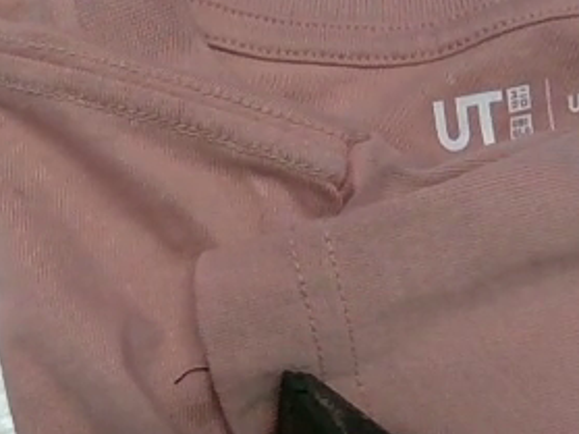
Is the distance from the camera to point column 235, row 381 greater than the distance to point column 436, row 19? No.
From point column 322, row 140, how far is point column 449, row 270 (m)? 0.034 metres.
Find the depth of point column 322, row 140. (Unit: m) 0.160 metres.
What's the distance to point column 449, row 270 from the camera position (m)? 0.155 metres.
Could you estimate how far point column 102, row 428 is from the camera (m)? 0.142 metres.
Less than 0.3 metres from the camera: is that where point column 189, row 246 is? Yes.
